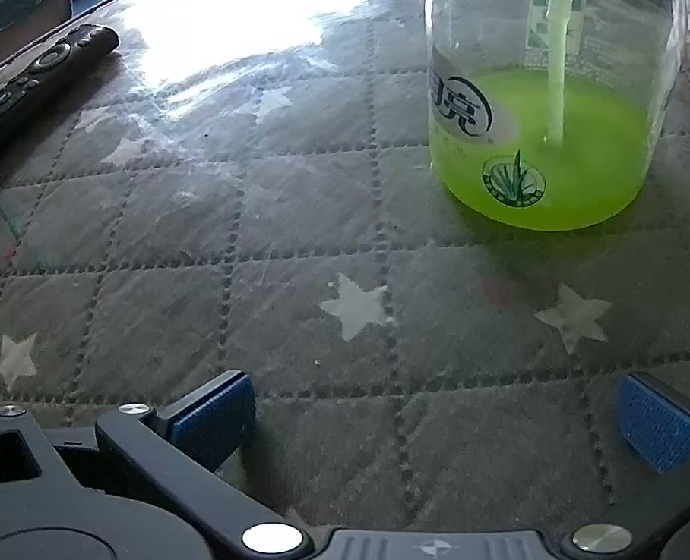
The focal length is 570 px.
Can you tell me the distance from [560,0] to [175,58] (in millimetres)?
210

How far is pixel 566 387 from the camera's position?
0.459ft

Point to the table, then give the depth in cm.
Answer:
[207,237], 18.8 cm

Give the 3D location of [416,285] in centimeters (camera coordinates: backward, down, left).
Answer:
(-16.6, 0.2, -2.1)

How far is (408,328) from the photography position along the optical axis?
158mm

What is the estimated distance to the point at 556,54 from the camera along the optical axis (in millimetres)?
126

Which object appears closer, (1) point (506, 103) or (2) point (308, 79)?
(1) point (506, 103)

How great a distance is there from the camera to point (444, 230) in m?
0.177

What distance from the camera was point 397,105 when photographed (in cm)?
22.1

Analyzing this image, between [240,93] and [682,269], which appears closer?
[682,269]

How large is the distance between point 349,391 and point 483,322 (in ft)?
0.137

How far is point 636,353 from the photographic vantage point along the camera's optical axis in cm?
14.2

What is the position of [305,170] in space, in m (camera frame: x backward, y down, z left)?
(-0.203, -0.039, 0.015)

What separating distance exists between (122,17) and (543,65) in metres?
0.292

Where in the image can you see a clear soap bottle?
(552, 47)

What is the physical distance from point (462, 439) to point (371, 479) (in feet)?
0.081

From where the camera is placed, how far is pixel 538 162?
14.8 centimetres

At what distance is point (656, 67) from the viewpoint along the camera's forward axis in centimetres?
12.7

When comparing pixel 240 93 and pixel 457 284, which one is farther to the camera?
pixel 240 93
